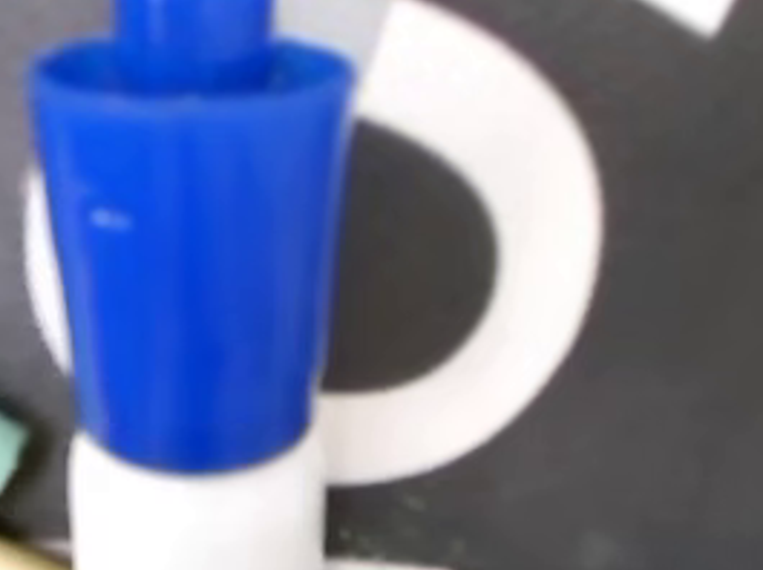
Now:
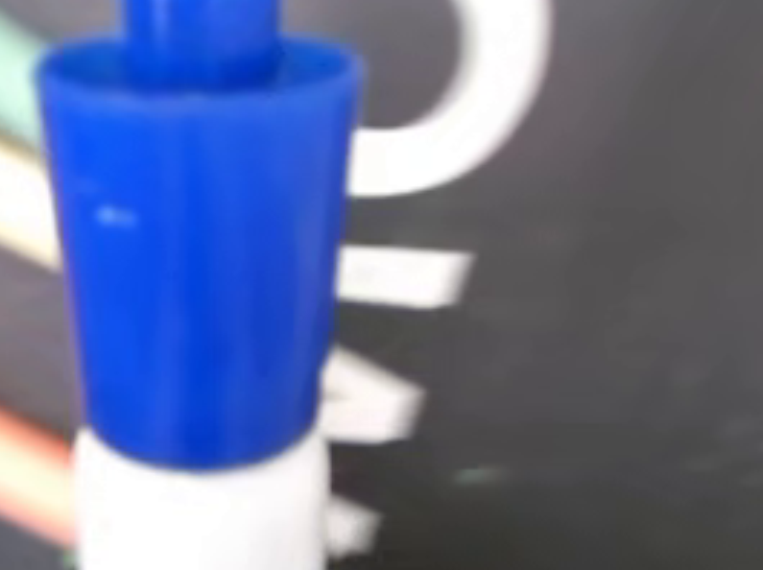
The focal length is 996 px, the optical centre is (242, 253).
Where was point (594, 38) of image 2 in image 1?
[686, 274]
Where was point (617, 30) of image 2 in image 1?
[724, 263]
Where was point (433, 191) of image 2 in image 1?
[421, 479]
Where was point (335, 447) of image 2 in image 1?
out of view
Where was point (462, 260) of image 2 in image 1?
out of view
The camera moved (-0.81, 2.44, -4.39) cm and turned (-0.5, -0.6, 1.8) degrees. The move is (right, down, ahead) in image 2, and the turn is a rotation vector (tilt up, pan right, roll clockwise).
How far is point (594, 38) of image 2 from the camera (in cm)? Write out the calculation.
Same point in image 1: (686, 274)
Lens distortion: small
Without the rotation = (686, 274) rotated by (0.5, 0.6, -1.8) degrees = (699, 251)
Parallax in y = 251 − 38 = 213 px
Pixels from centre = 251 − 253 = -2 px
Depth = (focal length × move down − pixels from centre × move ahead) ÷ parallax = (996 × 2.44 − (-2) × (-4.39)) ÷ 213 = (2430.24 − 8.78) ÷ 213 = 2421.46 ÷ 213 = 11.4 cm
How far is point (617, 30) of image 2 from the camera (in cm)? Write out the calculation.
Same point in image 1: (724, 263)
Lens distortion: small
Without the rotation = (724, 263) rotated by (0.5, 0.6, -1.8) degrees = (737, 239)
Parallax in y = 239 − 30 = 209 px
Pixels from centre = 239 − 253 = -14 px
Depth = (focal length × move down − pixels from centre × move ahead) ÷ parallax = (996 × 2.44 − (-14) × (-4.39)) ÷ 209 = (2430.24 − 61.46) ÷ 209 = 2368.78 ÷ 209 = 11.3 cm
